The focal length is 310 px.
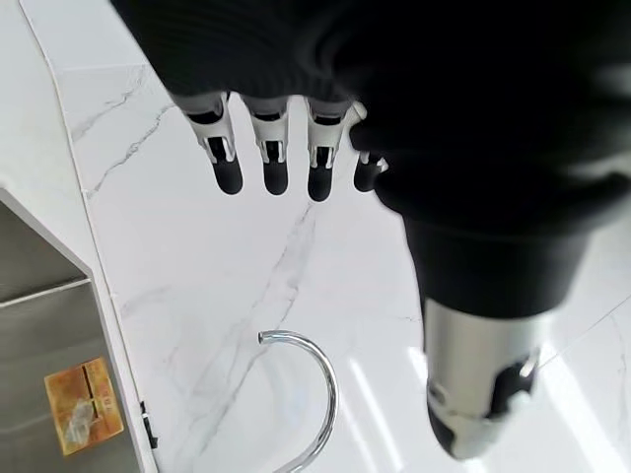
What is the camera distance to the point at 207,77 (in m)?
0.079

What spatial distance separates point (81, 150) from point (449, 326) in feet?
2.766

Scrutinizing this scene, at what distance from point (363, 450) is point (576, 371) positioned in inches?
23.12

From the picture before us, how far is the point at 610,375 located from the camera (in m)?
0.785

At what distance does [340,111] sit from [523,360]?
109 millimetres

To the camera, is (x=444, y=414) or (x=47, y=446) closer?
(x=444, y=414)

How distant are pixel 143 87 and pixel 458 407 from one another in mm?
961

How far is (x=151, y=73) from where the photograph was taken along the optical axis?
0.794m

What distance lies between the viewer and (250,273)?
2.173 feet

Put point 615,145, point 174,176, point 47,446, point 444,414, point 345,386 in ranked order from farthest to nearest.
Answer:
point 174,176 > point 345,386 > point 47,446 > point 444,414 > point 615,145

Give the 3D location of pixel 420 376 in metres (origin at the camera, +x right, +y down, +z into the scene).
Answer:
(0.218, 0.266, 0.677)

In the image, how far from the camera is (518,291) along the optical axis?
0.062 meters

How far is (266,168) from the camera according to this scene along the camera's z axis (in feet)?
0.590

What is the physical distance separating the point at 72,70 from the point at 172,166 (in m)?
0.352

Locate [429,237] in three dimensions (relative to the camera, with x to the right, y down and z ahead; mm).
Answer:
(23, -4, 64)

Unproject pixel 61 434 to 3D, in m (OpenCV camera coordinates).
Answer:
(-0.341, 0.234, 0.403)

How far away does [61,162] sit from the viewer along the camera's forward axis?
602 mm

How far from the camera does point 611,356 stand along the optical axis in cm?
80.8

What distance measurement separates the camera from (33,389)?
0.412 metres

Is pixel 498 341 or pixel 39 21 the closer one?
pixel 498 341

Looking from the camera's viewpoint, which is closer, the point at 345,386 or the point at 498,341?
the point at 498,341

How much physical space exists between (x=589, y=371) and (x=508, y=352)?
988mm

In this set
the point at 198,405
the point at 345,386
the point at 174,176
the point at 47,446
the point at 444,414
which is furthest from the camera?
the point at 174,176
